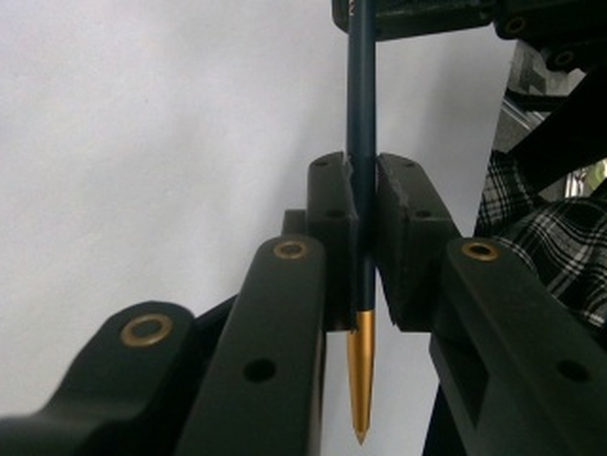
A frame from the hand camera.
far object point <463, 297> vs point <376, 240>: point <376, 240>
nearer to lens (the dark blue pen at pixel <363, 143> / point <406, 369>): dark blue pen at pixel <363, 143>
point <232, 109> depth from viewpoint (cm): 18
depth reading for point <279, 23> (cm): 20
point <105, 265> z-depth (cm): 14
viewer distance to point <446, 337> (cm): 8
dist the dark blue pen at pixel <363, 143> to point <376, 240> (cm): 3
